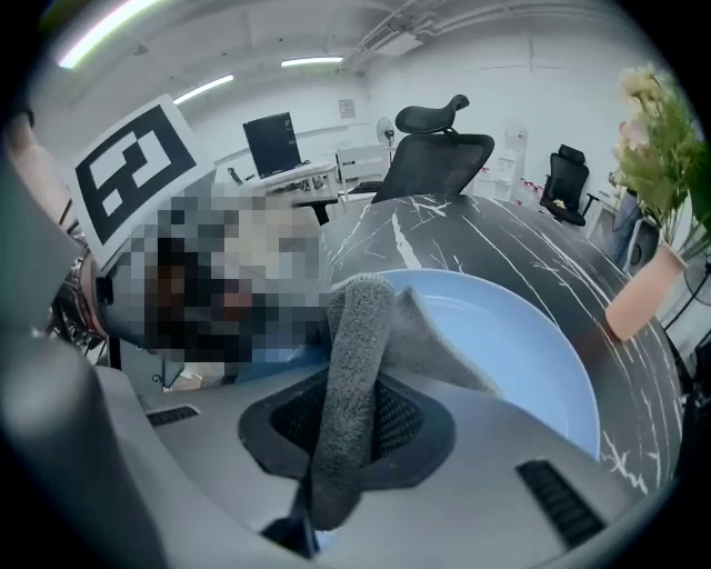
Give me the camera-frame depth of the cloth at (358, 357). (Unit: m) 0.080 meters
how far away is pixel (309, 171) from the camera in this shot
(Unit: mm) 1053 millimeters
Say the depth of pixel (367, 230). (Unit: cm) 28.1 centimeters
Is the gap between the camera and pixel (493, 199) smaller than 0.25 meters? nope
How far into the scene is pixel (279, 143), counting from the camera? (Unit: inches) 42.0 inches
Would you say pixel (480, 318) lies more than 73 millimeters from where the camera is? yep
